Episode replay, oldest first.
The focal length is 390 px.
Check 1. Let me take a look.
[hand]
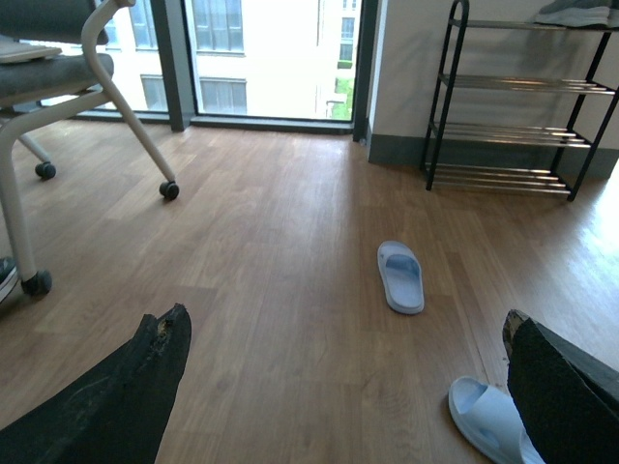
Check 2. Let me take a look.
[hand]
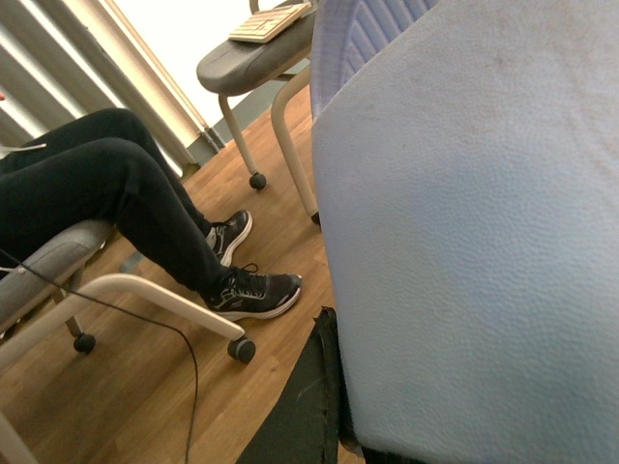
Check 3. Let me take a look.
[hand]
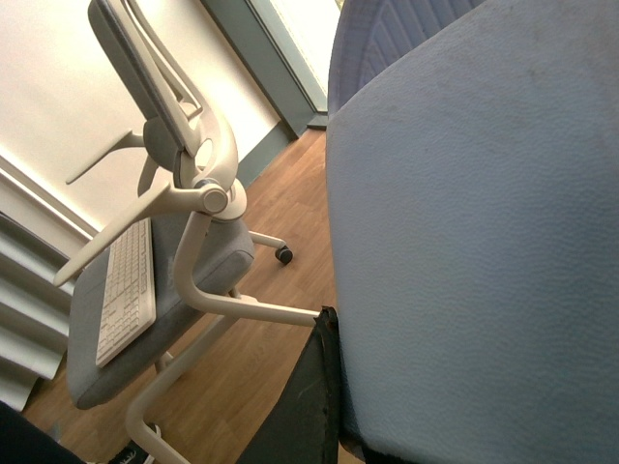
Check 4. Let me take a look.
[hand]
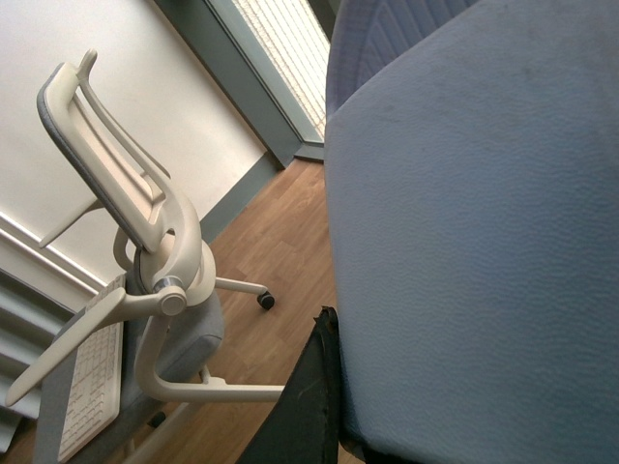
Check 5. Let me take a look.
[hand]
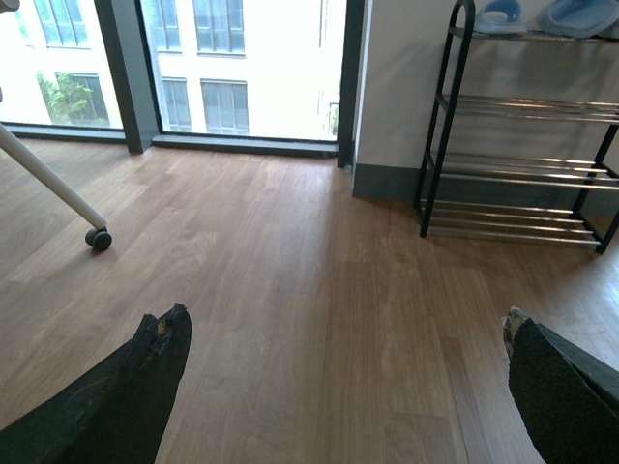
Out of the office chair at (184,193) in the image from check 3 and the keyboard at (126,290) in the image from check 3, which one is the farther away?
keyboard
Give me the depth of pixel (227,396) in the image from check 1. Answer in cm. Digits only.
64.2
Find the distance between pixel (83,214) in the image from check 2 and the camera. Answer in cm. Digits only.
67.7
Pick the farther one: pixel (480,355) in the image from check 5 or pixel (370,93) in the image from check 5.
pixel (370,93) in the image from check 5
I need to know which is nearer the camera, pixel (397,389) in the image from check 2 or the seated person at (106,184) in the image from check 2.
pixel (397,389) in the image from check 2
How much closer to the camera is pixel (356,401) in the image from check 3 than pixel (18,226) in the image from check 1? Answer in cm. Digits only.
69.4
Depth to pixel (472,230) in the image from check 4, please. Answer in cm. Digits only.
6.1
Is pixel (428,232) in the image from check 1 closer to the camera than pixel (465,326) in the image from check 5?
No.
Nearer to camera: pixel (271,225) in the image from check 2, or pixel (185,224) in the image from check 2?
pixel (185,224) in the image from check 2
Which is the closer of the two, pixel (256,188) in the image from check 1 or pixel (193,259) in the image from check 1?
pixel (193,259) in the image from check 1
